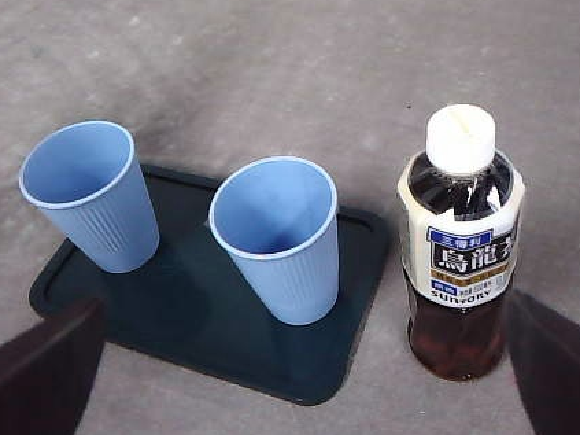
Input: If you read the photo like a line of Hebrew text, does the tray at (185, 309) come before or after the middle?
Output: after
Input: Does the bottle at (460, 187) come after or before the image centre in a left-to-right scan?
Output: after
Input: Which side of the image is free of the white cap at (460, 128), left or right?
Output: left
